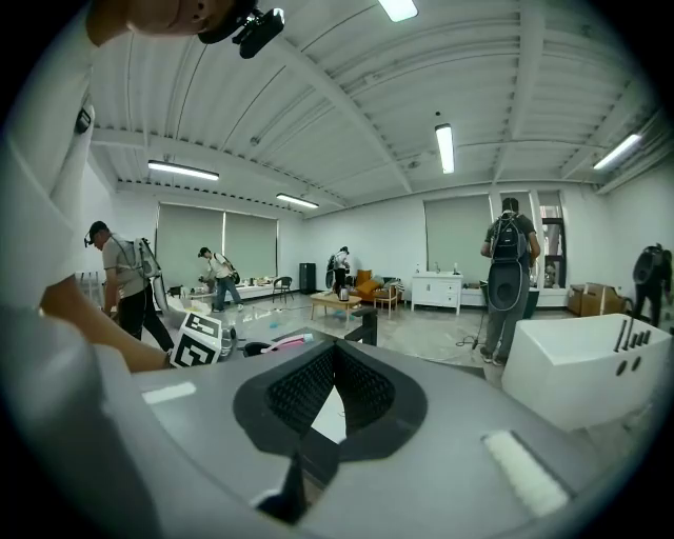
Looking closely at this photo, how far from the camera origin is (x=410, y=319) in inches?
105.67

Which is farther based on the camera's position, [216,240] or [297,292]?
[297,292]

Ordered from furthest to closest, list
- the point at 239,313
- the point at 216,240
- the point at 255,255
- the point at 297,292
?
the point at 297,292, the point at 255,255, the point at 216,240, the point at 239,313

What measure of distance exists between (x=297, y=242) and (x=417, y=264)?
393.8 cm

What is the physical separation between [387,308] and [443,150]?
3045mm

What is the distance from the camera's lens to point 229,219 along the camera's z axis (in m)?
3.912

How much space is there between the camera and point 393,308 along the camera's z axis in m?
3.292

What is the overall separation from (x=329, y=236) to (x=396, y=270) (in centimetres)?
237.0

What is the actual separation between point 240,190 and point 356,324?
13.328ft

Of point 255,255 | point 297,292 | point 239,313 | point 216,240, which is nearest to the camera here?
point 239,313

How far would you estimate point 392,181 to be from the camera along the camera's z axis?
3.282 meters

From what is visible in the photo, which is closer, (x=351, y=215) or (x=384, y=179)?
(x=384, y=179)

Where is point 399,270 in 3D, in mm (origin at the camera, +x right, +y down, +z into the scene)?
(1553, 77, 3844)

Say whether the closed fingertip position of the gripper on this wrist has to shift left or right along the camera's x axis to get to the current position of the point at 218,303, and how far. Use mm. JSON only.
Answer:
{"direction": "left", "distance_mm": 2806}

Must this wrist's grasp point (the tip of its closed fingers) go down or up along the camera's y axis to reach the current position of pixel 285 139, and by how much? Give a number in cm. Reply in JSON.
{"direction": "up", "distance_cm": 191.8}

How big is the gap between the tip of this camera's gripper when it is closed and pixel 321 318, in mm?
3005

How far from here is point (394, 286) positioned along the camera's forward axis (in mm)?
3130

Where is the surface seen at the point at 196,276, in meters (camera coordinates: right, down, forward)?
(-3.697, 0.246, 3.349)

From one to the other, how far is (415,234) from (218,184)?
15.848 feet

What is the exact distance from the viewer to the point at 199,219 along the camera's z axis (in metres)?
3.313

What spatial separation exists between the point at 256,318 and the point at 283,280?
5.766 ft

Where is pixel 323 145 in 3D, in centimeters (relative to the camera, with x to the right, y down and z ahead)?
(-21.8, -188.3, 211.5)

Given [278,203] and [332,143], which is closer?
[332,143]

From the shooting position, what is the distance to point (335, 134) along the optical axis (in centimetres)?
187.1

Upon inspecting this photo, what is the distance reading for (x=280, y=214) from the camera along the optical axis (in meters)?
4.964

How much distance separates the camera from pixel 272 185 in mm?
3374

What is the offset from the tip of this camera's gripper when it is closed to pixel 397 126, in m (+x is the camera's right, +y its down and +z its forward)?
(0.813, -1.950, 1.555)
